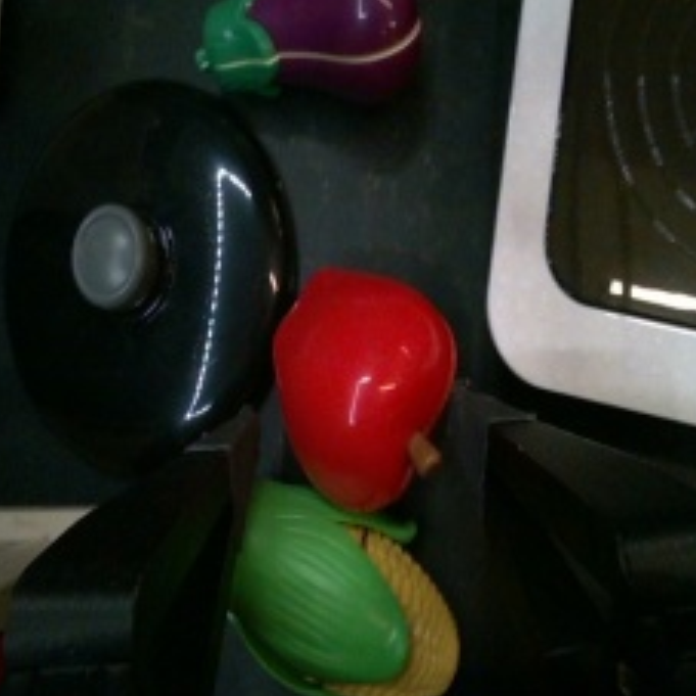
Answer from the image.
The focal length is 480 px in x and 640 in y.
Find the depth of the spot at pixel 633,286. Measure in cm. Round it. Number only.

14

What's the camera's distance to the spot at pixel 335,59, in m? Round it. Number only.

0.15

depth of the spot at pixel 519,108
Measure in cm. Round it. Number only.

14

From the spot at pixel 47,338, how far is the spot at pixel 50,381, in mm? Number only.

11

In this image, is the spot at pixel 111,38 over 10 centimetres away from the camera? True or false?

True

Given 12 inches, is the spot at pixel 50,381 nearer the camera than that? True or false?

True

